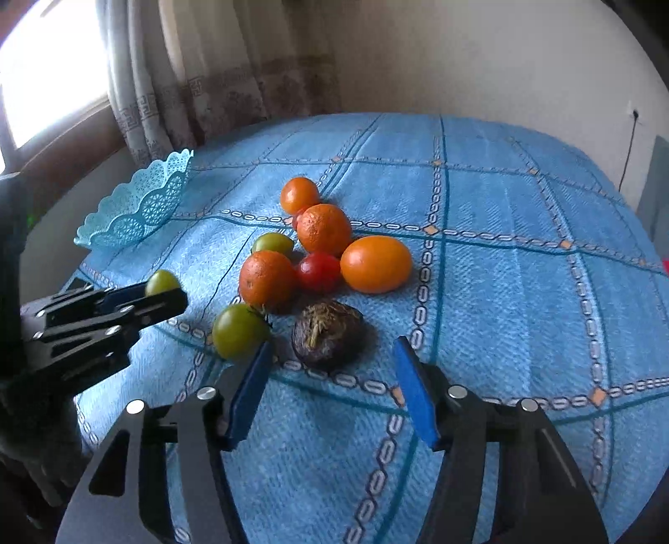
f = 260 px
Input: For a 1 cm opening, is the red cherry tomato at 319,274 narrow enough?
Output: No
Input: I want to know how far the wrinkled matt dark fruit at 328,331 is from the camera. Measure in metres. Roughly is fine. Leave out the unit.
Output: 0.13
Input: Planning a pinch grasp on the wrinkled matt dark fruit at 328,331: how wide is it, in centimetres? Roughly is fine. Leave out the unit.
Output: 4
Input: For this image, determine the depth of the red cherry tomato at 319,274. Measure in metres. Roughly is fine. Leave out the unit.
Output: 0.16
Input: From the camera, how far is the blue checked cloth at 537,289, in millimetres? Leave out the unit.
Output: 135
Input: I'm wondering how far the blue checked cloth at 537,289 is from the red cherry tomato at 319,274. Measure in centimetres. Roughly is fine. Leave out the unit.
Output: 15
